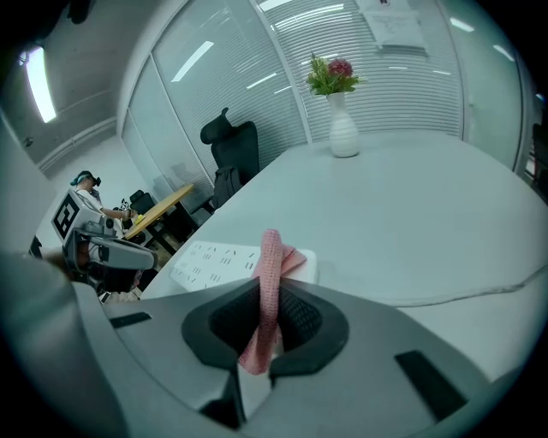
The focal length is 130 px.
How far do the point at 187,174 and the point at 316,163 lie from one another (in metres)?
1.692

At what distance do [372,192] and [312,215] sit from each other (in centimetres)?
12.4

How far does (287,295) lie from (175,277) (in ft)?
0.628

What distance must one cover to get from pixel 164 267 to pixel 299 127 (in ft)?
3.179

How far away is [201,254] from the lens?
0.616 ft

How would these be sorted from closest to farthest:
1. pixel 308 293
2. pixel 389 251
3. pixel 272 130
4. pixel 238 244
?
pixel 308 293 → pixel 389 251 → pixel 238 244 → pixel 272 130

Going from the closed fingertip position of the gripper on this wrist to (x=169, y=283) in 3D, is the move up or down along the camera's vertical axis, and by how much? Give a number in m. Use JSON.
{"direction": "down", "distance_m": 0.081}

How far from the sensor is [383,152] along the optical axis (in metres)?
0.321

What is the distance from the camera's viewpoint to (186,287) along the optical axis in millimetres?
143

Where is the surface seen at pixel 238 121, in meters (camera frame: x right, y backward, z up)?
(-0.257, -0.856, 0.725)

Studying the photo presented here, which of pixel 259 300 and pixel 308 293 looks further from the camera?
pixel 259 300

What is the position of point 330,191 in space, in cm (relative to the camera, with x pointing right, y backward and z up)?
(12.4, -25.5, 4.9)

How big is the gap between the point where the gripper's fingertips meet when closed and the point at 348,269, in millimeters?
93

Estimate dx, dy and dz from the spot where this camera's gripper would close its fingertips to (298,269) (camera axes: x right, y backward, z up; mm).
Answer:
(36, -25, -6)

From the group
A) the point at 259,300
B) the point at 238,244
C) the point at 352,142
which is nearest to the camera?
the point at 259,300

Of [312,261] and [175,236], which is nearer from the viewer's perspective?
[312,261]

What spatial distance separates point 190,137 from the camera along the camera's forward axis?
1.098 metres

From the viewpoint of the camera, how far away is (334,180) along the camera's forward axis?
28.5 centimetres

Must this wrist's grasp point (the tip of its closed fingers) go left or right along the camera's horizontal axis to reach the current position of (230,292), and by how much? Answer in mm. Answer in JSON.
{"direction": "left", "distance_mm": 20}

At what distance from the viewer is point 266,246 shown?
0.315 ft

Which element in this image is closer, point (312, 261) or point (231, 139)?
point (312, 261)

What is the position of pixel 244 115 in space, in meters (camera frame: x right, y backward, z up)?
(-0.203, -0.811, 0.741)

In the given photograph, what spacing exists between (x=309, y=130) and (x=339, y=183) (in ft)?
2.182

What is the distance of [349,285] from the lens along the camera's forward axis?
10.9 centimetres

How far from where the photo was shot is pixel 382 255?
0.116m

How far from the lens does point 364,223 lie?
160 millimetres

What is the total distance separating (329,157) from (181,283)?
53.6 cm
